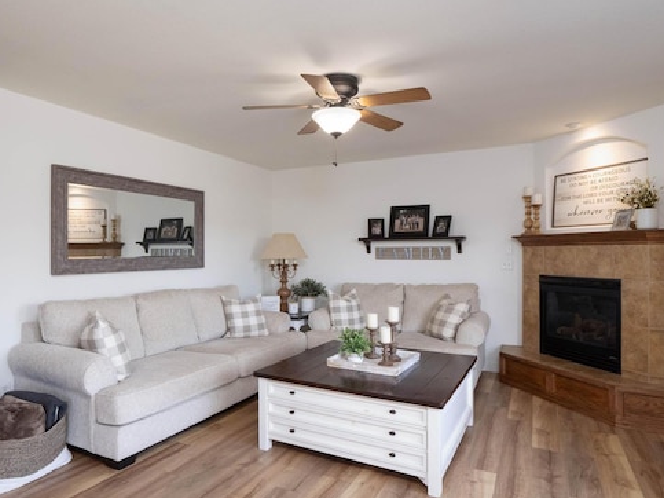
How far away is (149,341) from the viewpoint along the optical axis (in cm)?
343

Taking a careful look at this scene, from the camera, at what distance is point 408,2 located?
2013 mm

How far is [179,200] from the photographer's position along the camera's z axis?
4.37m

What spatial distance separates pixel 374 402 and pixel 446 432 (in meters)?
0.44

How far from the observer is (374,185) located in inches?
215

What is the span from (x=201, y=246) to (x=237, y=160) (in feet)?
3.97

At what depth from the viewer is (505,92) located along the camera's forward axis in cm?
320

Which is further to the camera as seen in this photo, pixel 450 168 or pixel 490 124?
pixel 450 168

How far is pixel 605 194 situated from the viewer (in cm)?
420

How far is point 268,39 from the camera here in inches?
90.3

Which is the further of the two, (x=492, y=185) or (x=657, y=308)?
(x=492, y=185)

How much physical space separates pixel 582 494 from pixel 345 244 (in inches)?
142

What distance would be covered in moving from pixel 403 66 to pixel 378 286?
2.82m

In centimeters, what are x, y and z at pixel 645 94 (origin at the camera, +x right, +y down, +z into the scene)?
(217, -107, 337)

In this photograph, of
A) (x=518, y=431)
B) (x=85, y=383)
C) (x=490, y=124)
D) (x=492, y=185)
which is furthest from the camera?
(x=492, y=185)

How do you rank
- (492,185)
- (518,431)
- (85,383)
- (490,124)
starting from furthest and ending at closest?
(492,185) → (490,124) → (518,431) → (85,383)

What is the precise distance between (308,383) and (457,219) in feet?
10.0

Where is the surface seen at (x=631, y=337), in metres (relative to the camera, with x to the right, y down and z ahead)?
(2.33, 0.70, 3.72)

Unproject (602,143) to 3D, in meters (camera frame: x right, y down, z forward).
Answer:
(2.37, -0.92, 4.21)

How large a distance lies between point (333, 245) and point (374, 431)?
328cm

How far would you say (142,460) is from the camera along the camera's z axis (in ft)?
8.76

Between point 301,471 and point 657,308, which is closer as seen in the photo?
point 301,471

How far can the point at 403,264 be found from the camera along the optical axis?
5.31 meters
